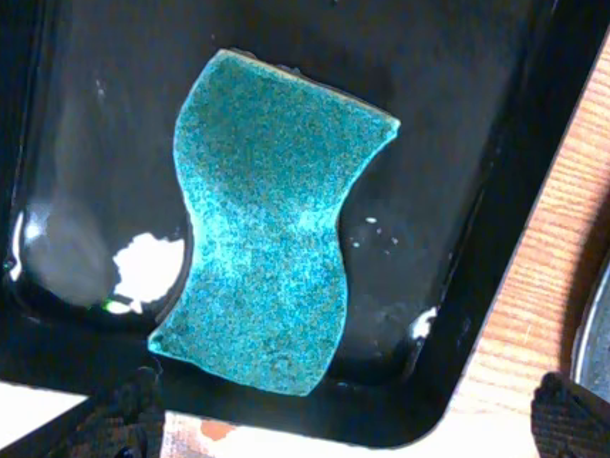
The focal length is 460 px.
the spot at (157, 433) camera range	9.8 cm
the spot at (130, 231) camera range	19.3 cm
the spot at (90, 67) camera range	17.6 cm
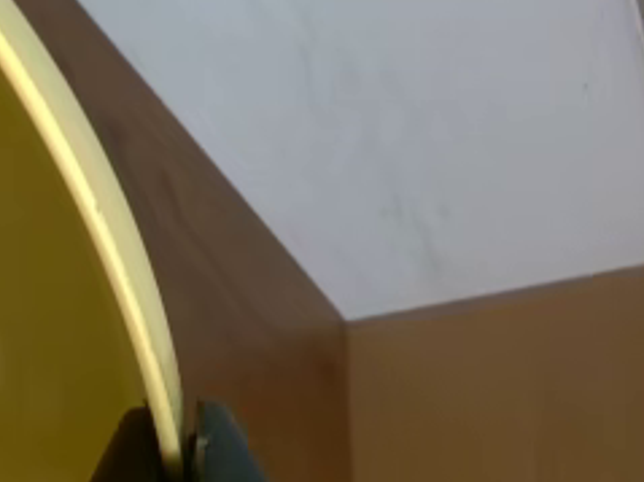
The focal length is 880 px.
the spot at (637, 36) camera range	69.6 cm
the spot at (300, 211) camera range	85.9 cm
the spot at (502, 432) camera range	91.2 cm
